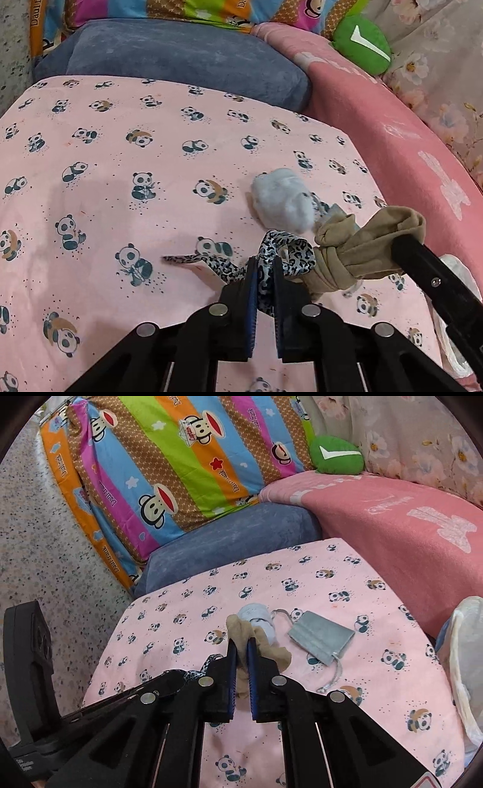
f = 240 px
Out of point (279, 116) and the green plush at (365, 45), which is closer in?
Point (279, 116).

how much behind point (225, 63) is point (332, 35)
436 mm.

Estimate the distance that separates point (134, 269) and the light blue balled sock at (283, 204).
148 mm.

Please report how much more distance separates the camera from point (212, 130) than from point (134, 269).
137 mm.

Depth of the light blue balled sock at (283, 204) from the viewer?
222 mm.

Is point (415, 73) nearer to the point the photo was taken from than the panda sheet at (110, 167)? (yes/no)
No.

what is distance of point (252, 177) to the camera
285 mm.

